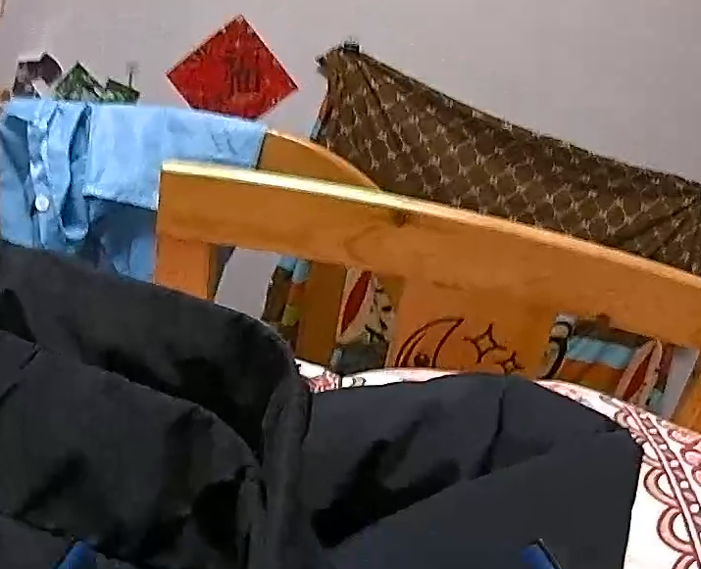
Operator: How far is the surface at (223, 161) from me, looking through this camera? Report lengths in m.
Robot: The depth is 0.84 m.
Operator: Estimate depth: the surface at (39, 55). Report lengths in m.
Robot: I'd estimate 1.98 m.
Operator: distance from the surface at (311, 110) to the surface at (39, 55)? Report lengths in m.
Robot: 1.07 m or so.
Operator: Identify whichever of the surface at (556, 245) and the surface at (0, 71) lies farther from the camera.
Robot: The surface at (0, 71) is farther.
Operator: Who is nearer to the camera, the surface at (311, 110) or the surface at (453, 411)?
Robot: The surface at (453, 411), by the look of it.
